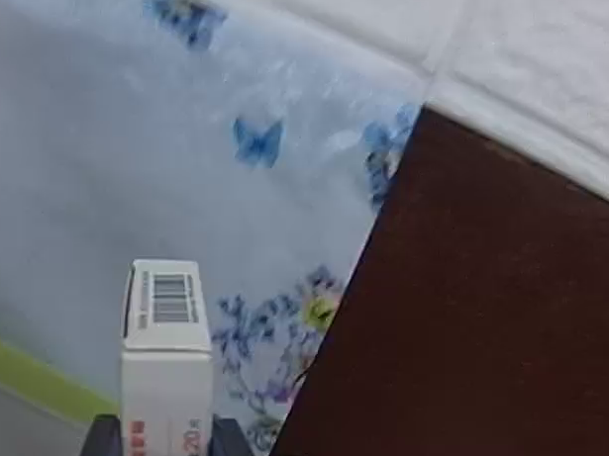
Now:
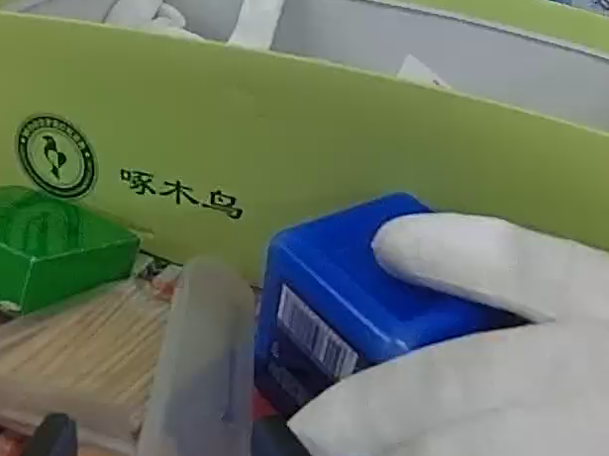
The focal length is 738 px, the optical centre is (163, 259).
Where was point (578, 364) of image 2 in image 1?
out of view
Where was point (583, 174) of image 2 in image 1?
out of view
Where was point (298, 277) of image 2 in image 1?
out of view
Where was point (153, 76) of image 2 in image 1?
out of view
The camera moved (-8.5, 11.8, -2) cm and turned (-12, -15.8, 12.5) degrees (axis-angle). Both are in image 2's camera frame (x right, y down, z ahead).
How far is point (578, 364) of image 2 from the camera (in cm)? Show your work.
Match in image 1: out of view, so can't triangulate
Depth ≈ 14.5 cm
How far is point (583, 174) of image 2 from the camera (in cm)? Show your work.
Match in image 1: out of view, so can't triangulate
Depth ≈ 18.2 cm
